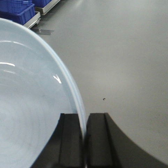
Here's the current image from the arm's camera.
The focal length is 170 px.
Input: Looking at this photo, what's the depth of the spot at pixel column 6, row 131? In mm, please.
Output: 149
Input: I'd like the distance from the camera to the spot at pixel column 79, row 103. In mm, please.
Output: 111
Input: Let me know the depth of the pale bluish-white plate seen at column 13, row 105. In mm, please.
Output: 148
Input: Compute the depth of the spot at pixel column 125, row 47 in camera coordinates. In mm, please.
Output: 1789
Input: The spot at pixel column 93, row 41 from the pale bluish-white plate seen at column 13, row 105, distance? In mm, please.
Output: 1863
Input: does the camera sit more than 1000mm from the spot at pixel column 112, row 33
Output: yes
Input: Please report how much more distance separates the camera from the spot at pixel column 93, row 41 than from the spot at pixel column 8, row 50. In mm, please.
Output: 1794
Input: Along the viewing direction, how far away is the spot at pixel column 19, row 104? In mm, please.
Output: 146
